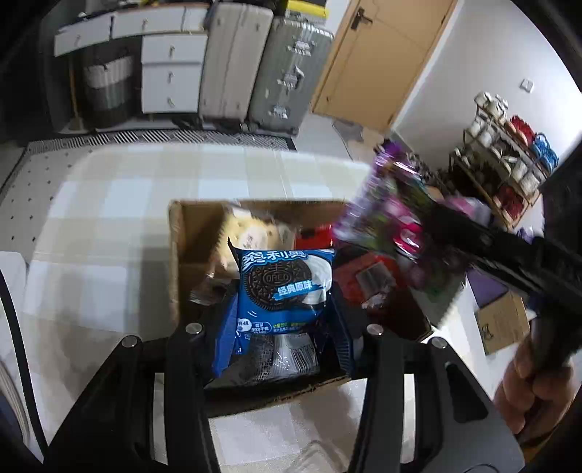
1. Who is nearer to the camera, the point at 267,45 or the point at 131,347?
point at 131,347
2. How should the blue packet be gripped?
Gently, so the contents aren't crushed.
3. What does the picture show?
A black gripper holds a blue packet over an open cardboard box of packaged items on a checked tabletop, with a second gripper holding a shiny purple packet at the right.
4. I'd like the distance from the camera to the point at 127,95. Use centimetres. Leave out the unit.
110.7
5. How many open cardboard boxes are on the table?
One.
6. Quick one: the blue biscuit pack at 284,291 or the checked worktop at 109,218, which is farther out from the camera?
checked worktop
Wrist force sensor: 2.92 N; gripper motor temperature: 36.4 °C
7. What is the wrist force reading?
The wrist force sensor reads 2.92 N.
